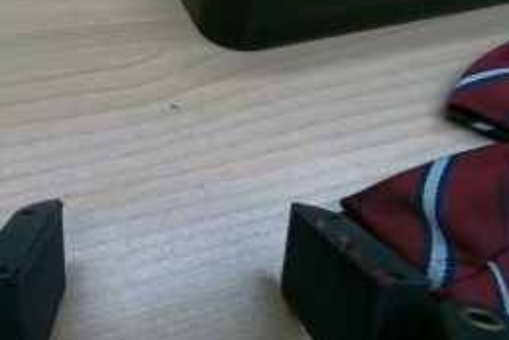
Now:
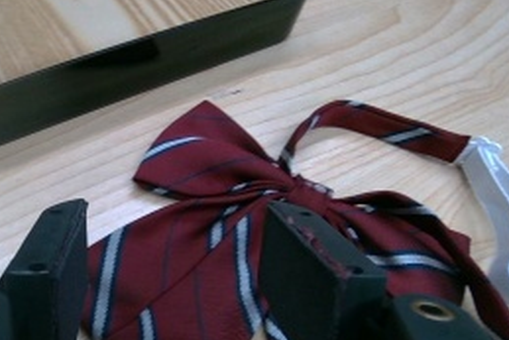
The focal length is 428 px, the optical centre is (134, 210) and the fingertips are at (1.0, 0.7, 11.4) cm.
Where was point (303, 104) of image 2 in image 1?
out of view
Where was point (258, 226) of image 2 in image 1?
out of view
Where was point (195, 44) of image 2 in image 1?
out of view
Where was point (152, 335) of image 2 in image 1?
[508, 294]
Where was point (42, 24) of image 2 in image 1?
out of view
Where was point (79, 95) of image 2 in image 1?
[361, 9]
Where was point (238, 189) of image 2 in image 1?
out of view
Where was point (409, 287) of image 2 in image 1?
out of view
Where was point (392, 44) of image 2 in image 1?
out of view
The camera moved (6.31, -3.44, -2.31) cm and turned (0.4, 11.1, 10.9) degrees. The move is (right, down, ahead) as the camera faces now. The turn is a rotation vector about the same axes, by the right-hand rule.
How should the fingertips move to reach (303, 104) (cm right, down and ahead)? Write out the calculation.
Same point in image 1: out of view, so can't triangulate
Depth ≈ 20.8 cm
Right of the camera = (x - centre x) × depth / focal length = (303 - 134) × 20.8 / 428 = 8.2 cm
Down from the camera = (y - centre y) × depth / focal length = (104 - 210) × 20.8 / 428 = -5.2 cm
From the fingertips = (right, down, depth) - fingertips = (8.2, -5.2, 20.8) - (1.0, 0.7, 11.4) = (7.2, -5.9, 9.4) cm
If I closed now, would that point be between the fingertips? no
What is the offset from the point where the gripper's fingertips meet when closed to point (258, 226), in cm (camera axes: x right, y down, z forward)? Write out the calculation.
Same point in image 1: out of view, so can't triangulate
Depth ≈ 15.9 cm
Right of the camera = (x - centre x) × depth / focal length = (258 - 134) × 15.9 / 428 = 4.6 cm
Down from the camera = (y - centre y) × depth / focal length = (226 - 210) × 15.9 / 428 = 0.6 cm
From the fingertips = (right, down, depth) - fingertips = (4.6, 0.6, 15.9) - (1.0, 0.7, 11.4) = (3.6, -0.1, 4.5) cm
If I closed now, would that point be between the fingertips? no
